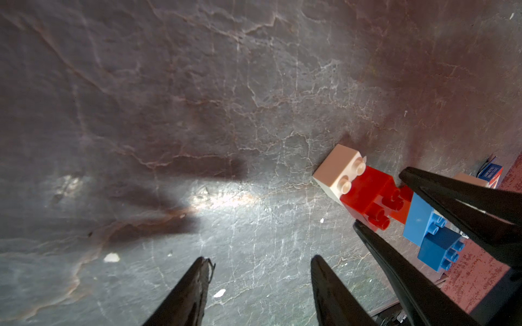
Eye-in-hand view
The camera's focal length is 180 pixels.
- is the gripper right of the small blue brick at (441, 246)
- nope
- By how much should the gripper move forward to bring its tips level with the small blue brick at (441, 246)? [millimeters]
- 67 mm
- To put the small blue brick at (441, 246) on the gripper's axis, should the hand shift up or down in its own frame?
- down
